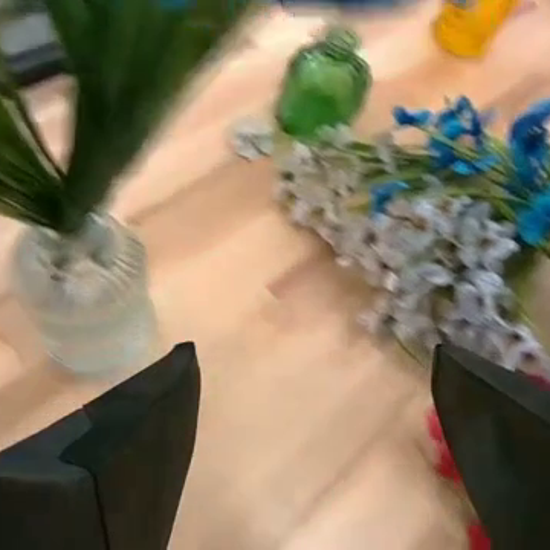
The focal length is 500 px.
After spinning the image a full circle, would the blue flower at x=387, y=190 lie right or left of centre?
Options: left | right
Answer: right
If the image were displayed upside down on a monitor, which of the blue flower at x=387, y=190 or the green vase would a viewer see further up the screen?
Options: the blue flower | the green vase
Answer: the blue flower
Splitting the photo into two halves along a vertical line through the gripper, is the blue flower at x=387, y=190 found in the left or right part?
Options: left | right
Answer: right
